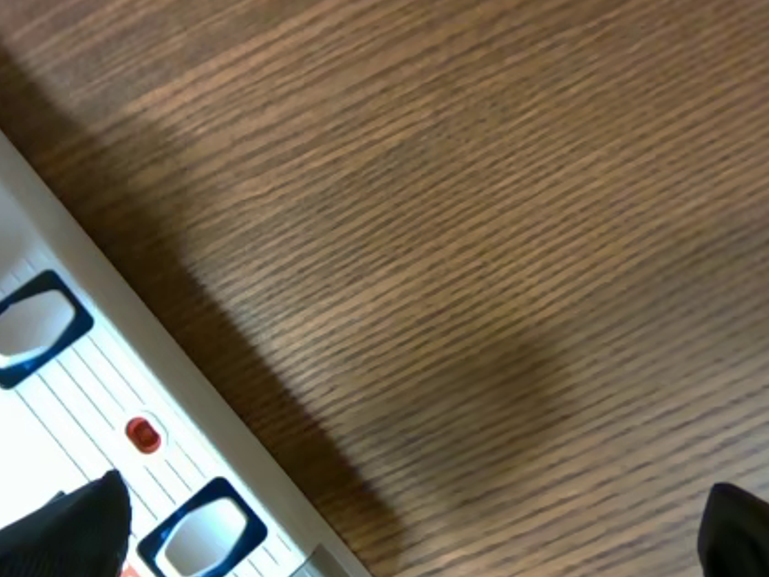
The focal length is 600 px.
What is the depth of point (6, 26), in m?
0.137
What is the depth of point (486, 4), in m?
0.126
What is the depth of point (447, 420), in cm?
13.0
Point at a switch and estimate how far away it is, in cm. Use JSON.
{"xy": [28, 325], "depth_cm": 11.6}
